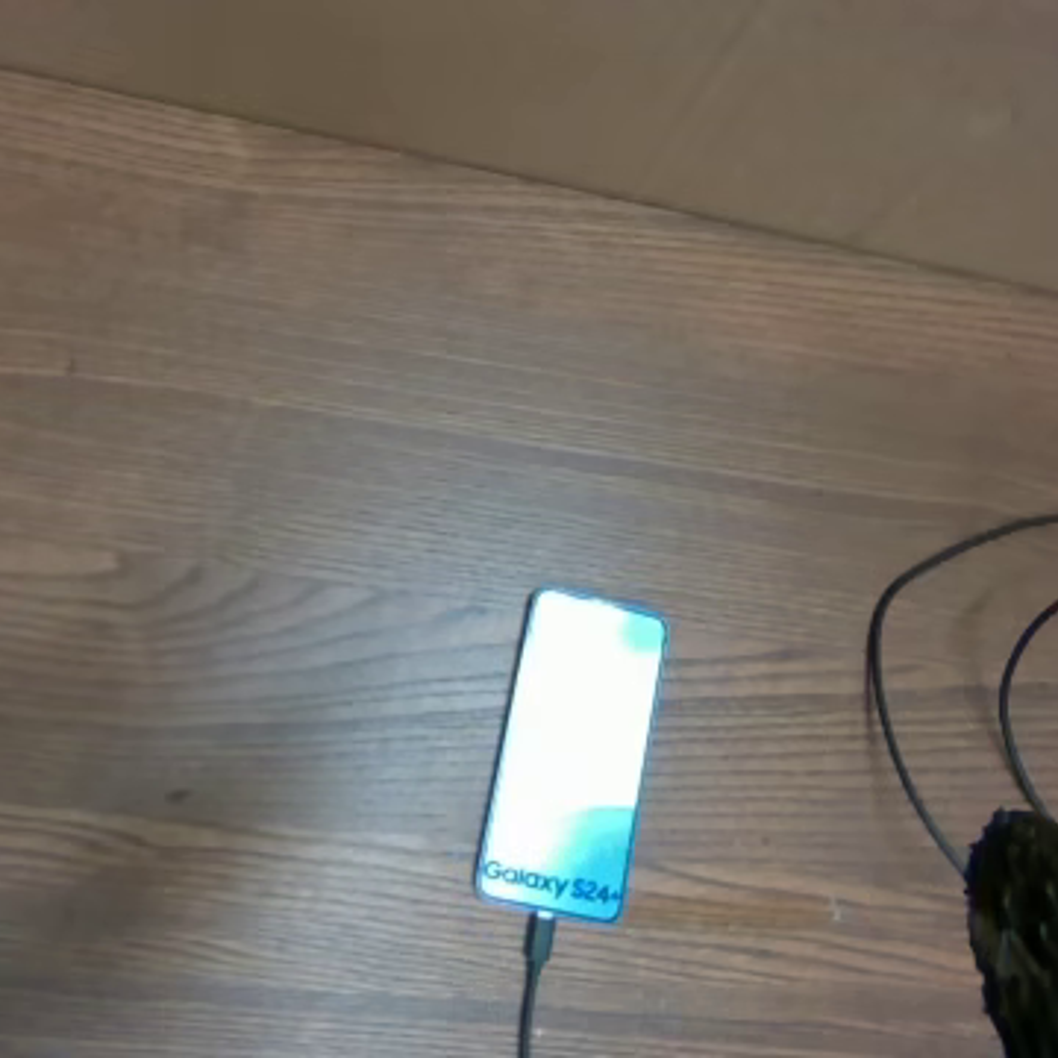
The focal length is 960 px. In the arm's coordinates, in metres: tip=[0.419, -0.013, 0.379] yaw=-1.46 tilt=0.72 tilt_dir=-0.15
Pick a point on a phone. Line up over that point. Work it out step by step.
Phone: pixel (580, 718)
Going straight down, the gripper lands at: (267, 783)
Gap right in the image ≈ 0.156 m
Gap up in the image ≈ 0.034 m
Image right, in the arm's axes = (cos(yaw), sin(yaw)) = (cos(-1.46), sin(-1.46)) = (0.111, -0.994)
Image up, in the arm's axes = (-sin(yaw), cos(yaw)) = (0.994, 0.111)
Move = gap right * image right + gap up * image up = 0.156 * (0.111, -0.994) + 0.034 * (0.994, 0.111) = (0.051, -0.151) m
Goal = tip + move = (0.419, -0.013) + (0.051, -0.151) = (0.470, -0.164) m
Length of the move = sqrt(0.051^2 + (-0.151)^2) = 0.159 m
Already lined up (within 0.02 m)? 0.159 >= 0.02, so no
